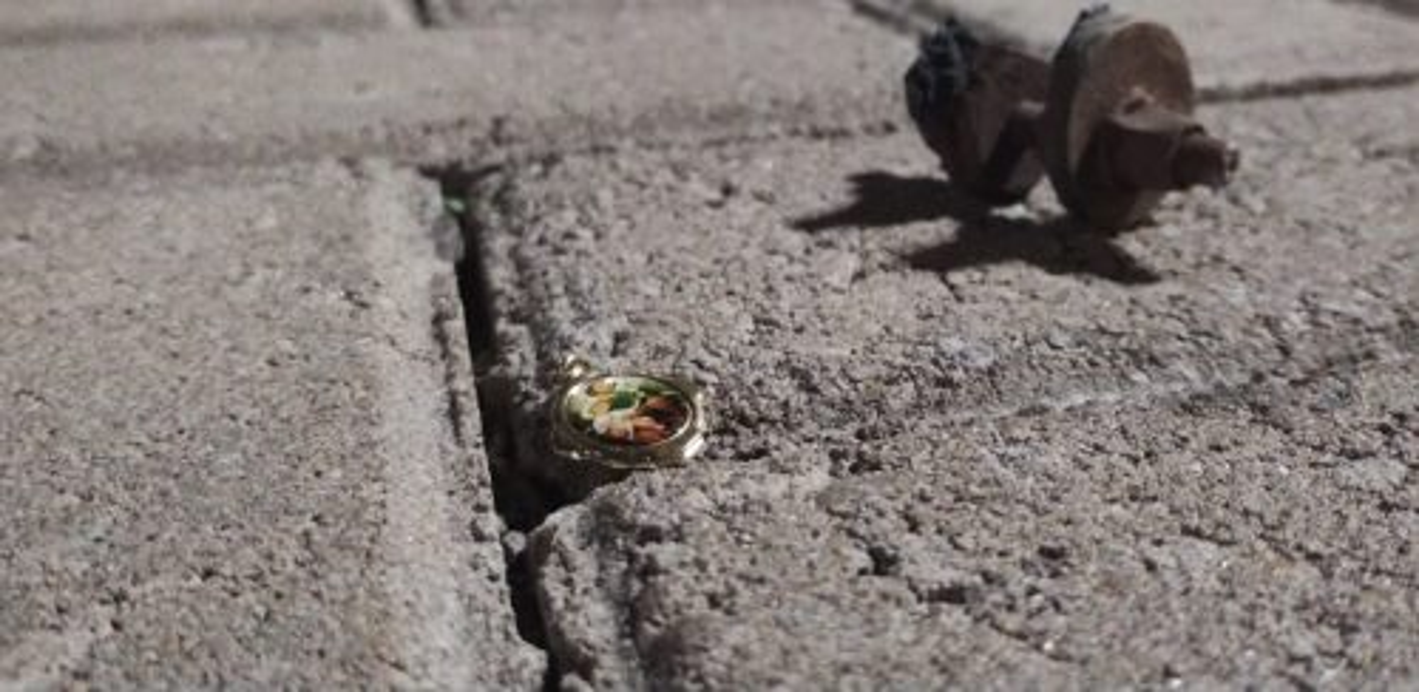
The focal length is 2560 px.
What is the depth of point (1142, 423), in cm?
27.8
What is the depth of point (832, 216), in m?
0.332
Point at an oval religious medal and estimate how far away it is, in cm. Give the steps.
Position in the image: (625, 418)
Endpoints: (551, 409), (708, 426)
Span in pixels = sqrt((708 - 551)**2 + (426 - 409)**2) = 158 px
Physical span ~ 1.7 cm
Distance from the camera = focal length * physical span / span in pixels = 2560 * 1.7 / 158 = 27.5 cm
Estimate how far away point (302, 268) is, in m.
0.314
